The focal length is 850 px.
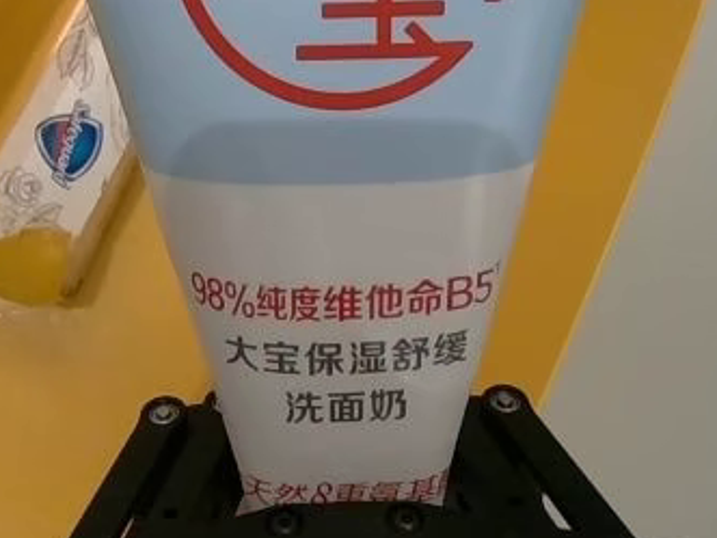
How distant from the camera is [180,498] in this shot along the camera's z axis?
13.4 centimetres

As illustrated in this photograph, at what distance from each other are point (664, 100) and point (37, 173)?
0.594ft

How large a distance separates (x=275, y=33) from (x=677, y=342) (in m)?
0.344

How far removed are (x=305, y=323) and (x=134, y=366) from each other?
0.719 feet

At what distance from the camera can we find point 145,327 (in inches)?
12.16

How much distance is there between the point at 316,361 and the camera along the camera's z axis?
4.32 inches

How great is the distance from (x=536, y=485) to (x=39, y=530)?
21.9 centimetres

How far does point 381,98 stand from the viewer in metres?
0.084

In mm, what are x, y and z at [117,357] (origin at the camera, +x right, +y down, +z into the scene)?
(-88, 32, 306)

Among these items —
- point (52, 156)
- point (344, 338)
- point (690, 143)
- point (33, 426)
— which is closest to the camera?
point (344, 338)

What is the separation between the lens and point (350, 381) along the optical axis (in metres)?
0.113

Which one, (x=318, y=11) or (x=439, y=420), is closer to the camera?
(x=318, y=11)

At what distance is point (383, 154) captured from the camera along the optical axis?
0.291ft

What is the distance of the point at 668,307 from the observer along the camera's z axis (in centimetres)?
38.3

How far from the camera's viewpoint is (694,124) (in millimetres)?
382

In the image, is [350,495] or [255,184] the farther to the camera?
[350,495]

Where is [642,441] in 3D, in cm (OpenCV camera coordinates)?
(12.3, 7.5, 38.2)

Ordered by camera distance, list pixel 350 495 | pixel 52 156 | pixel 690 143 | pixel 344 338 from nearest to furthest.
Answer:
1. pixel 344 338
2. pixel 350 495
3. pixel 52 156
4. pixel 690 143

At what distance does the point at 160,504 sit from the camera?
133mm

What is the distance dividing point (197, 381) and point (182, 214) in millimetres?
228

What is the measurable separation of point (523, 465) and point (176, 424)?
6.0 centimetres

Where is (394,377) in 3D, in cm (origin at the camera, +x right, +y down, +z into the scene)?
(0.4, 1.4, 11.3)

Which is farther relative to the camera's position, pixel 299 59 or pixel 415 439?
pixel 415 439
